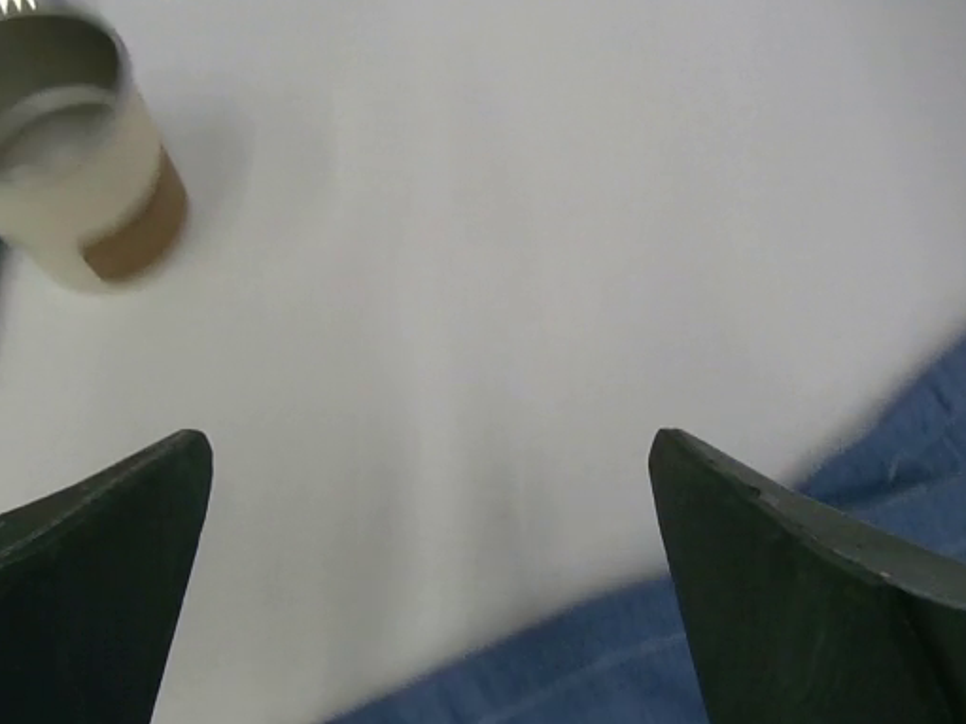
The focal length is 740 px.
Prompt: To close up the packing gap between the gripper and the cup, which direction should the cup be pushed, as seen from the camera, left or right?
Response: Right

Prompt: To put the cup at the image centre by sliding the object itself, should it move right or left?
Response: Right

